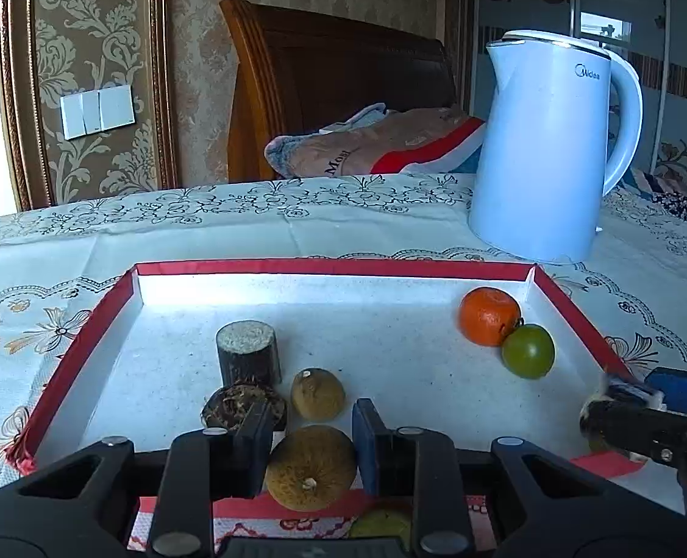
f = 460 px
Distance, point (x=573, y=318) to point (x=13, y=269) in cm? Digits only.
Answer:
50.2
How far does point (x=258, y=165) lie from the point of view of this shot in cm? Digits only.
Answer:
121.7
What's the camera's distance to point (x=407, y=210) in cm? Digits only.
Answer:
54.3
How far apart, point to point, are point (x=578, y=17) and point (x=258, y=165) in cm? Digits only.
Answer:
314.2
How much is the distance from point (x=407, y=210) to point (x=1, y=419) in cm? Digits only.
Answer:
46.7
